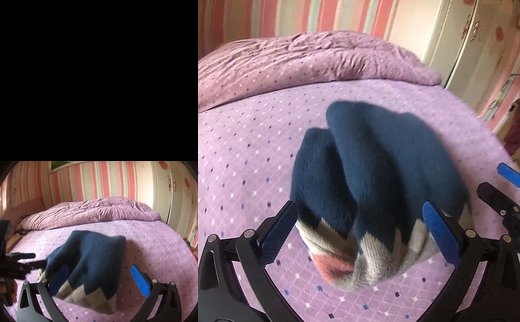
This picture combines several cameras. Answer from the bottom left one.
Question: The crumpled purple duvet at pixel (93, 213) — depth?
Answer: 61.0 cm

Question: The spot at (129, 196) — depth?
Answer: 123.3 cm

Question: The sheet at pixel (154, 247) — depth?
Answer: 32.4 cm

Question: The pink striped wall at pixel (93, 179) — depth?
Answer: 109.2 cm

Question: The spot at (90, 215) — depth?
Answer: 61.1 cm

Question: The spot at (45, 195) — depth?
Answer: 124.2 cm

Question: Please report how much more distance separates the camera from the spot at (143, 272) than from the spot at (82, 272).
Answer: 5.3 cm

